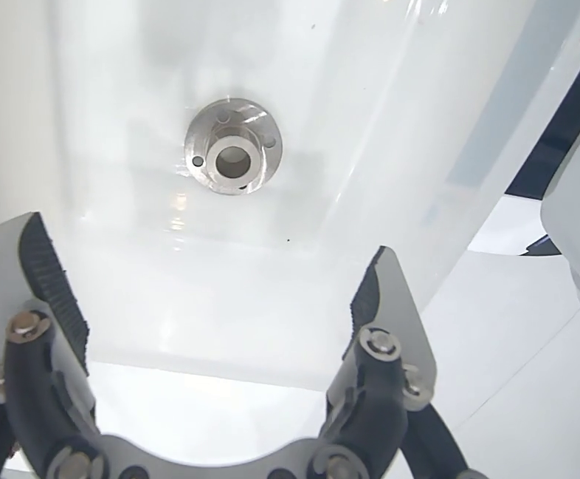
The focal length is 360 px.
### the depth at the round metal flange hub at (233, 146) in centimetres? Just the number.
18.2

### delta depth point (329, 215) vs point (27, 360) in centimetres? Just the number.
18.2

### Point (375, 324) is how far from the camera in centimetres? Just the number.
10.0

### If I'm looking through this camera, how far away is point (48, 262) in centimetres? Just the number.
9.4

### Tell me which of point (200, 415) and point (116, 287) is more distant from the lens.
point (200, 415)

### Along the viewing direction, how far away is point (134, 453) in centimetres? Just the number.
5.9

